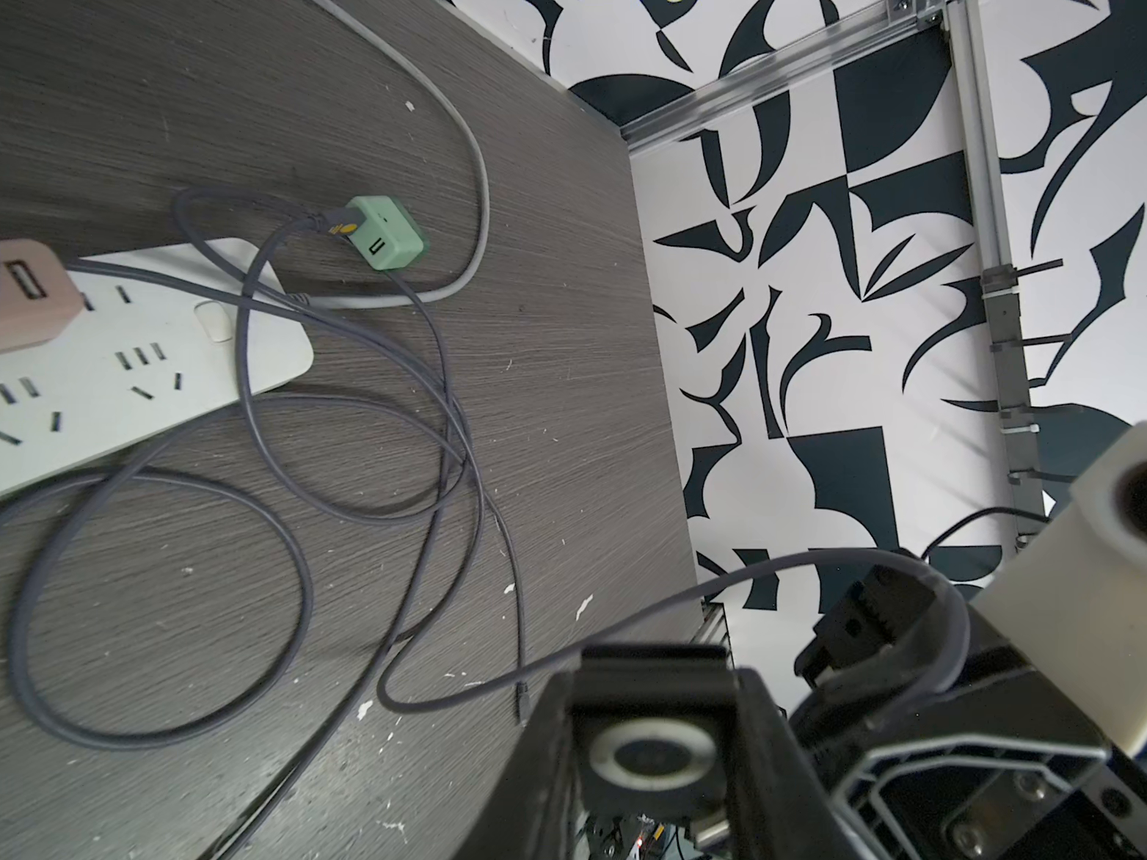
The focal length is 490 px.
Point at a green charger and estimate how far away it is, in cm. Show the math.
Position in the image: (384, 233)
Endpoints: (361, 256), (404, 207)
Size in pixels = √((404 − 361)² + (256 − 207)²) = 65 px
Actual size ≈ 4.6 cm
Distance = focal length × actual size ÷ size in pixels = 490 × 4.6 ÷ 65 = 34.7 cm
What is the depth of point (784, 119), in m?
0.70
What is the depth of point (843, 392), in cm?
71.8
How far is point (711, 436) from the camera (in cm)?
82.2
